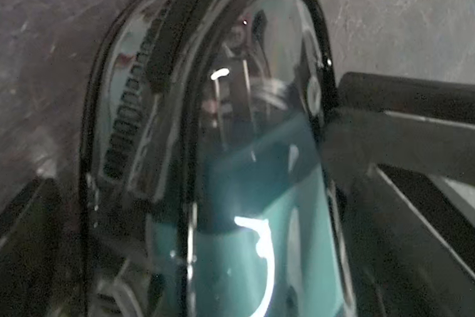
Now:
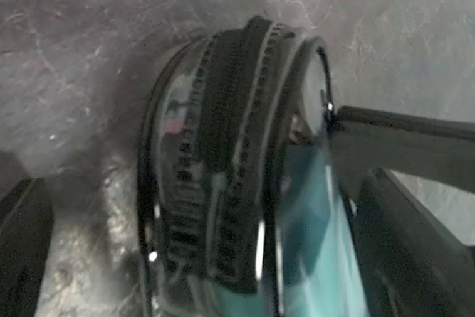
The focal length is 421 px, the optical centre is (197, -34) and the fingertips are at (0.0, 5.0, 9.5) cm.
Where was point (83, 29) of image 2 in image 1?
[5, 2]
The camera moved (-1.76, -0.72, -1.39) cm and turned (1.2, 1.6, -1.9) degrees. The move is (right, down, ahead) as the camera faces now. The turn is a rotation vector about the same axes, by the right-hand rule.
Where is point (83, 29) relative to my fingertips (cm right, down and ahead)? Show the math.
In image 1: (5, 2)
Lens distortion: small
Without the rotation = (5, 2) rotated by (-1.2, -1.6, 1.9) degrees = (-11, 5)
Disparity in x = -11 - 83 = -94 px
Pixels from centre = -11 - 197 = -208 px
Depth = (focal length × move right - pixels from centre × move ahead) / disparity = (421 × (-1.76) - (-208) × (-1.39)) / (-94) = (-740.96 - 289.12) / (-94) = -1030.08 / (-94) = 11.0 cm
Right of the camera = (x - centre x) × depth / focal length = (83 - 197) × 11.0 / 421 = -3.0 cm
Down from the camera = (y - centre y) × depth / focal length = (29 - (-34)) × 11.0 / 421 = 1.6 cm
From the fingertips = (right, down, depth) - fingertips = (-3.0, 1.6, 11.0) - (0.0, 5.0, 9.5) = (-3.0, -3.4, 1.5) cm
Between the fingers? no
